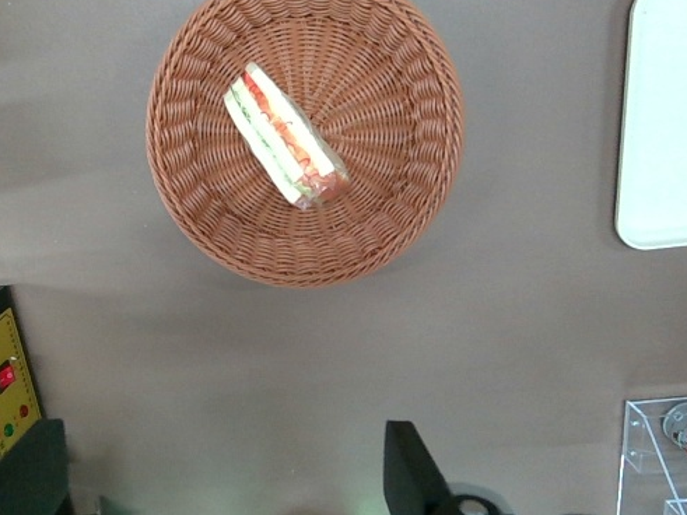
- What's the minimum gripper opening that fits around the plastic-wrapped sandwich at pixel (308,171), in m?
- roughly 0.053 meters
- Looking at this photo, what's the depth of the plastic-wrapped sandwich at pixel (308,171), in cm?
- roughly 44.1 centimeters
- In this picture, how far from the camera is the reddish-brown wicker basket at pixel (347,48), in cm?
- roughly 51.5 centimeters
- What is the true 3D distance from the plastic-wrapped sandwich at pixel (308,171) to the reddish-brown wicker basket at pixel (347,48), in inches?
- roughly 6.1 inches
